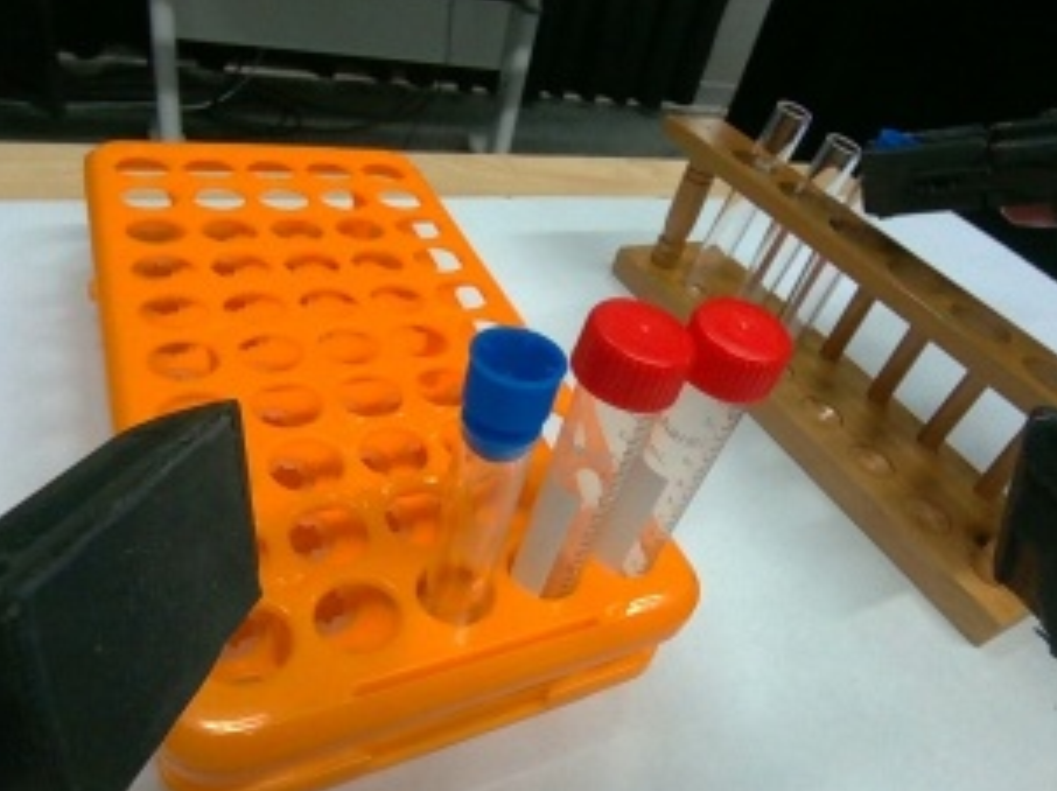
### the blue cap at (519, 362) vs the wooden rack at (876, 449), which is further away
wooden rack

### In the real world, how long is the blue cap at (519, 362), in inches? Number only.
0.9

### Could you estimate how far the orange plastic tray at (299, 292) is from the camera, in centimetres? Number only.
24.0

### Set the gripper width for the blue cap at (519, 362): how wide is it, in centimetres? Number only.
1.4

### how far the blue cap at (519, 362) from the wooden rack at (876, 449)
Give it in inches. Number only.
9.2

